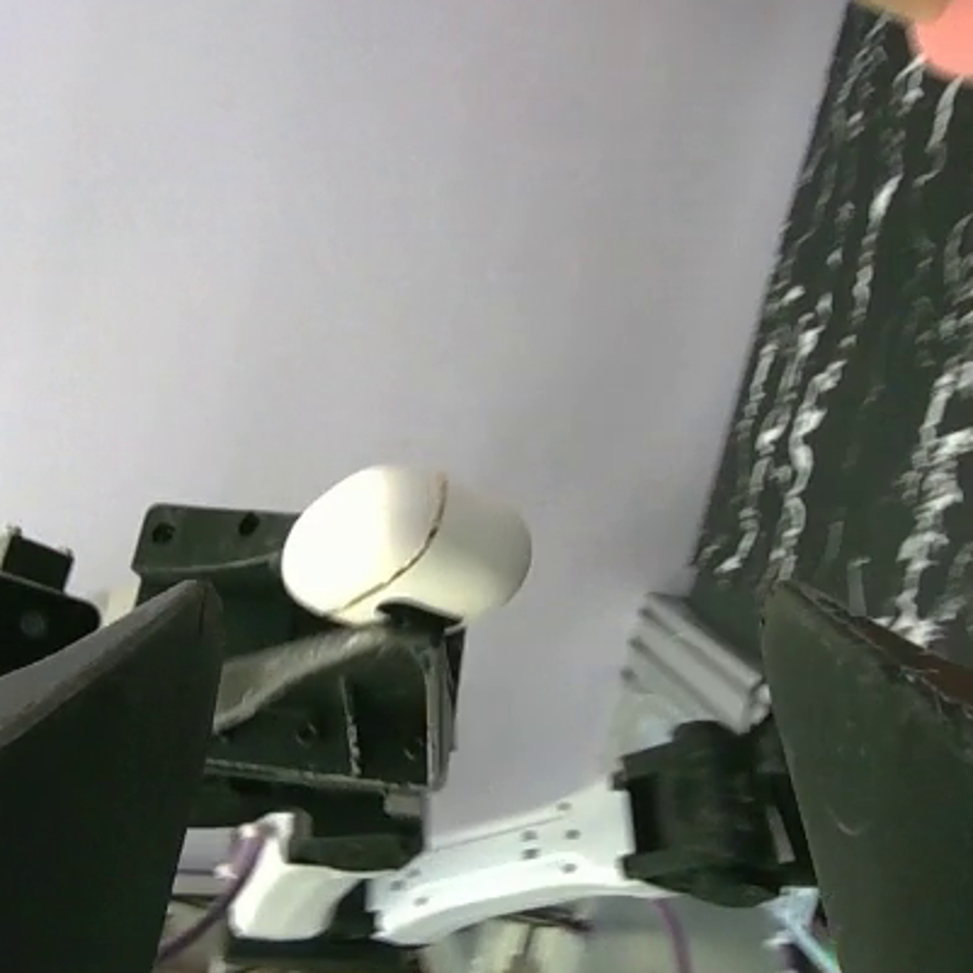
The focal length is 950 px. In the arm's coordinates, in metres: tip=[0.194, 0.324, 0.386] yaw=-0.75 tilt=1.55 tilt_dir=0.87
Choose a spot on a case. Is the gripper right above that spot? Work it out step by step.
Case: pixel (404, 547)
Where the gripper would land: right of the image
Gap right in the image ≈ -0.028 m
Gap up in the image ≈ 0.026 m
Image right, in the arm's axes = (cos(yaw), sin(yaw)) = (cos(-0.75), sin(-0.75)) = (0.732, -0.682)
Image up, in the arm's axes = (-sin(yaw), cos(yaw)) = (0.682, 0.732)
Move = gap right · image right + gap up · image up = -0.028 · (0.732, -0.682) + 0.026 · (0.682, 0.732) = (-0.003, 0.038) m
Target = tip + move = (0.194, 0.324) + (-0.003, 0.038) = (0.191, 0.362) m
Distance to move = √((-0.003)² + 0.038²) = 0.038 m
Lined up (within 0.02 m)? 0.038 ≥ 0.02, so no
